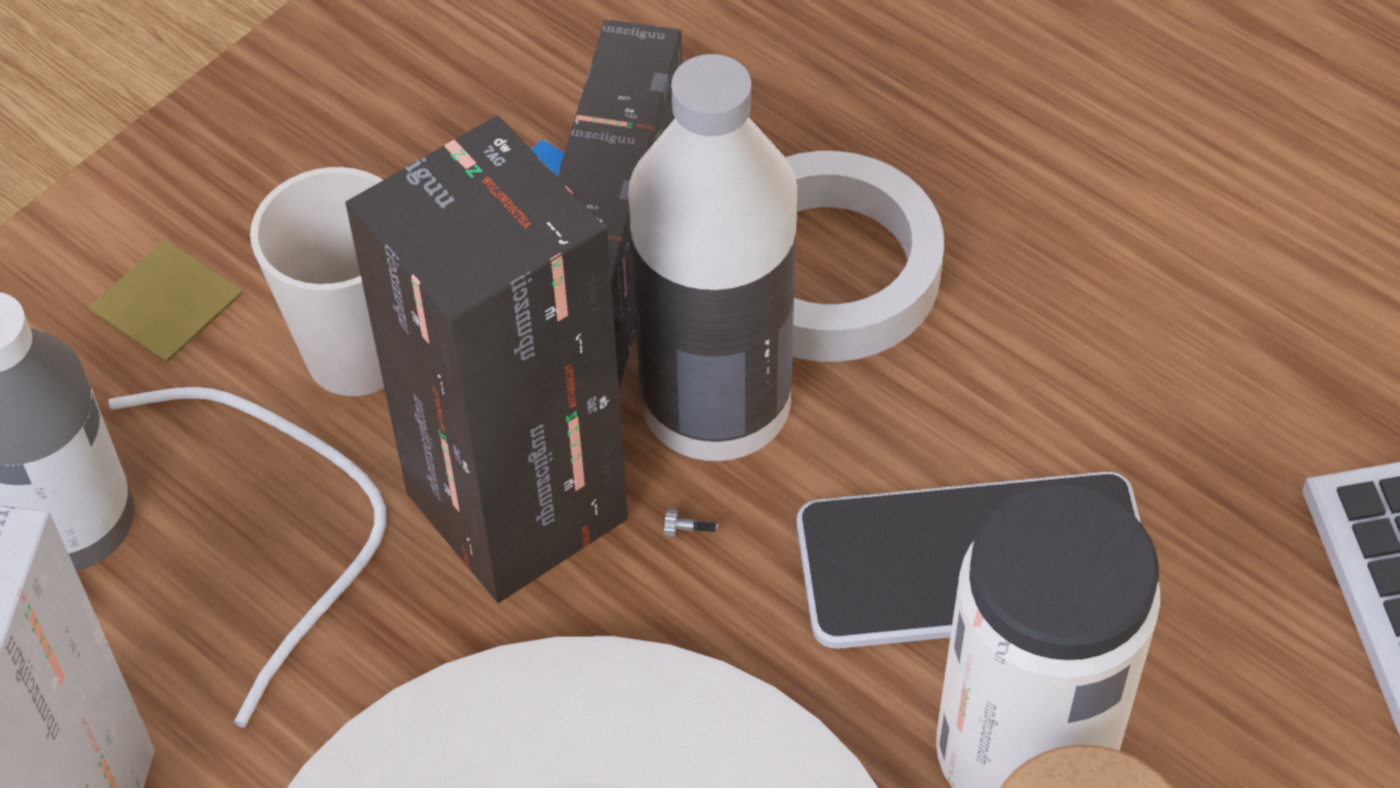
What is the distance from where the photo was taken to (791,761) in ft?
3.15

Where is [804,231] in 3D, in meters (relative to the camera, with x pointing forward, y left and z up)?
(1.135, -0.049, 0.076)

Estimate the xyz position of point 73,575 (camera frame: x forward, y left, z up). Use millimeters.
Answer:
(865, 225, -65)

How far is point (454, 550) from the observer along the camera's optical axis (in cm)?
103.5

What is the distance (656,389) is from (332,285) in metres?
0.14

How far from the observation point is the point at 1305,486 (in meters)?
1.04

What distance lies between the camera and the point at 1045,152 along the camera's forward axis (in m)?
1.16

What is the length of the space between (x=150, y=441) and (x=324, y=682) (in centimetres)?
15.0

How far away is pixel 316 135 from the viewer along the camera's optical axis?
1.17 metres

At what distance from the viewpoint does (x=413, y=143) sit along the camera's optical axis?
1170 millimetres

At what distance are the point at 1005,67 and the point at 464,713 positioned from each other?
43.9cm

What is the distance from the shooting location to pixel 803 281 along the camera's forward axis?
1118mm

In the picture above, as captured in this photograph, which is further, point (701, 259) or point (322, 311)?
point (322, 311)

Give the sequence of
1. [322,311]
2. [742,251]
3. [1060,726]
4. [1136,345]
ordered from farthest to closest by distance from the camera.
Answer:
1. [1136,345]
2. [322,311]
3. [742,251]
4. [1060,726]

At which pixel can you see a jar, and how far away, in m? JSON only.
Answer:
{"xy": [1046, 632], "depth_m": 0.839}

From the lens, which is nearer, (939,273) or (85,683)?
(85,683)

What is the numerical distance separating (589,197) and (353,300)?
11.1 cm

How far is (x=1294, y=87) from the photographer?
1.18 m
